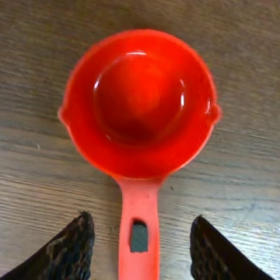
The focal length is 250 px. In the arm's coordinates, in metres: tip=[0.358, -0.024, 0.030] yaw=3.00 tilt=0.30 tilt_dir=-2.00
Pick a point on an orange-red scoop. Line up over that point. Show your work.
Orange-red scoop: pixel (138, 101)
Where the gripper would land: (140, 208)
Offset right in the picture ≈ 0.000 m
Offset up in the picture ≈ 0.048 m
Picture right, in the arm's axes = (cos(yaw), sin(yaw)) = (cos(3.00), sin(3.00)) = (-0.990, 0.141)
Picture up, in the arm's axes = (-sin(yaw), cos(yaw)) = (-0.141, -0.990)
Move = offset right × picture right + offset up × picture up = 0.000 × (-0.990, 0.141) + 0.048 × (-0.141, -0.990) = (-0.007, -0.048) m
Goal = tip + move = (0.358, -0.024) + (-0.007, -0.048) = (0.351, -0.072) m
Distance to move = √((-0.007)² + (-0.048)²) = 0.049 m
Already lined up (within 0.02 m)? 0.049 ≥ 0.02, so no
